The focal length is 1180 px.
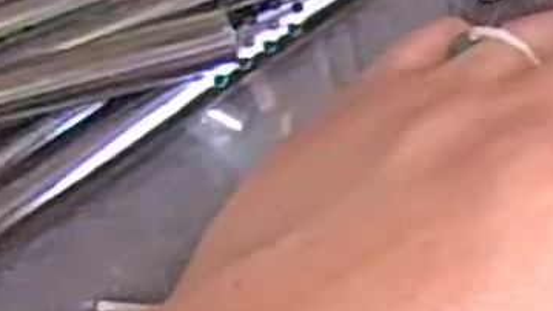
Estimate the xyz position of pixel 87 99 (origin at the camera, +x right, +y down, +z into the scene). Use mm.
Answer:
(-38, -11, 243)

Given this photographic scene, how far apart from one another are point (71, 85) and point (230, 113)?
33 millimetres

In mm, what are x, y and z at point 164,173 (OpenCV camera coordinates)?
(-23, 4, 243)

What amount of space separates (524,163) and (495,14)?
7.6cm

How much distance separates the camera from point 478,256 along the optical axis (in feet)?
0.576

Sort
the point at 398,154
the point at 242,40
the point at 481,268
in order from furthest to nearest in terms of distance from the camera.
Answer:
the point at 242,40 → the point at 398,154 → the point at 481,268

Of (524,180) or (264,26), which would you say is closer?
(524,180)

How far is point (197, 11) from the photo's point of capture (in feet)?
0.794

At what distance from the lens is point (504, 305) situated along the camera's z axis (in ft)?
0.565

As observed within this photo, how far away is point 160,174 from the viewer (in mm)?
243

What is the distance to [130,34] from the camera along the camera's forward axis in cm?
24.4

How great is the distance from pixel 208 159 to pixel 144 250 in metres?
0.023

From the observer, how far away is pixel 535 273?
0.568ft

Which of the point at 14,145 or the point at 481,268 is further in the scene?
the point at 14,145

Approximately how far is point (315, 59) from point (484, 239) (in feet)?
0.272

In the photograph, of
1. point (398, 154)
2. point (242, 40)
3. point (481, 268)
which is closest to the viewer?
point (481, 268)

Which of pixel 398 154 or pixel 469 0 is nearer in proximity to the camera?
pixel 398 154

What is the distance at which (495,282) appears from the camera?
0.173 metres

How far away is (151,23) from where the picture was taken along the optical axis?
0.798 ft

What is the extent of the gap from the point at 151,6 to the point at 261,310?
84 mm

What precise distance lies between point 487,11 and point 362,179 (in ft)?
0.236

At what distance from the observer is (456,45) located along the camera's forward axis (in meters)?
0.218

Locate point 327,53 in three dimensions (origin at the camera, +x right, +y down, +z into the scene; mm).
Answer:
(11, -22, 249)
